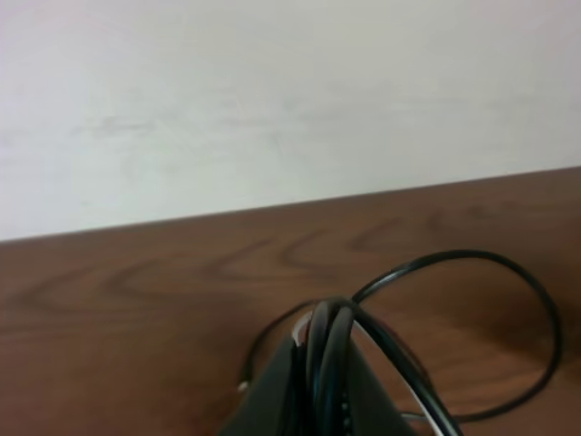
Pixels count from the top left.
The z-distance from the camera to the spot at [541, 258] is 54.8 cm.
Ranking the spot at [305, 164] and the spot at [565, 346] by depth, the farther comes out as the spot at [305, 164].
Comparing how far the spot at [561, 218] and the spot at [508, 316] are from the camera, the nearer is the spot at [508, 316].
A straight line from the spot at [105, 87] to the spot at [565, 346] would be 58.8 cm long.
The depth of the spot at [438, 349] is 42.3 cm.
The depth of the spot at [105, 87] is 42.3 cm.
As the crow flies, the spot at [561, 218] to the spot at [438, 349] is 38.3 cm.
